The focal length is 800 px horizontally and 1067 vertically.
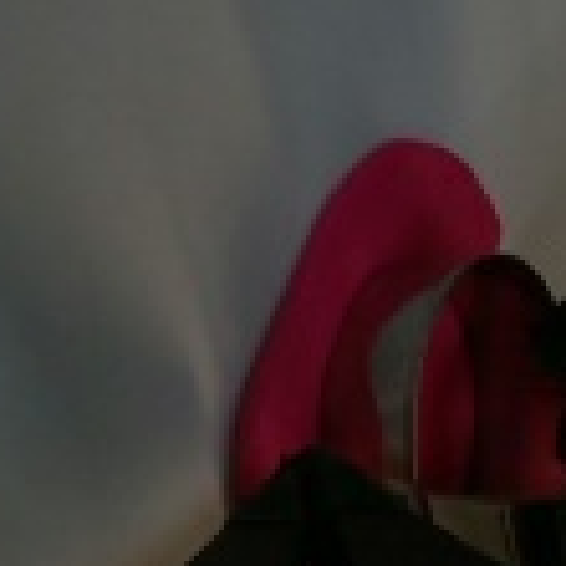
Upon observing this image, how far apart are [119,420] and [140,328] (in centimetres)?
1.4

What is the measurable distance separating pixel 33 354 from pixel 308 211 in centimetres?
6.8

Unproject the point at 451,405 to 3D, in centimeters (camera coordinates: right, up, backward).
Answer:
(3.4, -1.9, -16.0)

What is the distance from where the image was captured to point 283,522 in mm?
111

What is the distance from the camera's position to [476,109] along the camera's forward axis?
0.219 m

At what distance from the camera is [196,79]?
160 mm

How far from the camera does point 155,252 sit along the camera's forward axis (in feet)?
0.507

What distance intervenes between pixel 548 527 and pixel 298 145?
8.0 centimetres

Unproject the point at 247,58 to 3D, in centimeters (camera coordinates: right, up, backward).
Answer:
(-0.7, 3.4, -16.8)

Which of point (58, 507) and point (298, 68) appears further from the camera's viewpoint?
point (298, 68)

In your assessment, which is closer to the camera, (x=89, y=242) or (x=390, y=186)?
(x=89, y=242)

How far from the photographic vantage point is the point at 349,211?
18.3 cm

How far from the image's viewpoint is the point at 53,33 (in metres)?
0.141

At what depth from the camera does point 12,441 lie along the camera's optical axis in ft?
0.448

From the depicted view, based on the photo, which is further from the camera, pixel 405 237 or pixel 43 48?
pixel 405 237

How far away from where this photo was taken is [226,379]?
0.166 meters

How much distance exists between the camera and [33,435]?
13.9 cm

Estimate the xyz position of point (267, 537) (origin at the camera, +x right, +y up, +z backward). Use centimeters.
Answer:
(-0.2, -2.6, -10.7)

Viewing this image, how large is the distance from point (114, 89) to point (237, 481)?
0.211 feet

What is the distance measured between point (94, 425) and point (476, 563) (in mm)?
78
